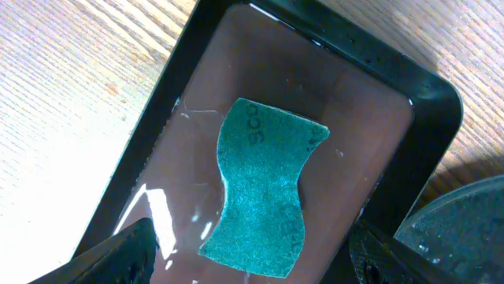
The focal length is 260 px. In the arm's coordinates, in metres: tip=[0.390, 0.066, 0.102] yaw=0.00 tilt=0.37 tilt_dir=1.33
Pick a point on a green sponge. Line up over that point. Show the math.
Green sponge: pixel (260, 185)
Spot straight below the gripper: (241, 180)
Error right in the picture ≈ 0.013 m
Error up in the picture ≈ -0.004 m
Picture right, in the arm's axes = (cos(yaw), sin(yaw)) = (cos(0.00), sin(0.00)) = (1.000, 0.000)
Picture up, in the arm's axes = (-sin(yaw), cos(yaw)) = (0.000, 1.000)
Move = error right × picture right + error up × picture up = 0.013 × (1.000, 0.000) + (-0.004) × (0.000, 1.000) = (0.013, -0.004) m
Goal = tip + move = (0.390, 0.066) + (0.013, -0.004) = (0.403, 0.062) m
Length of the move = √(0.013² + (-0.004)²) = 0.014 m
Lined up to begin with (within 0.02 m)? 0.014 < 0.02, so yes
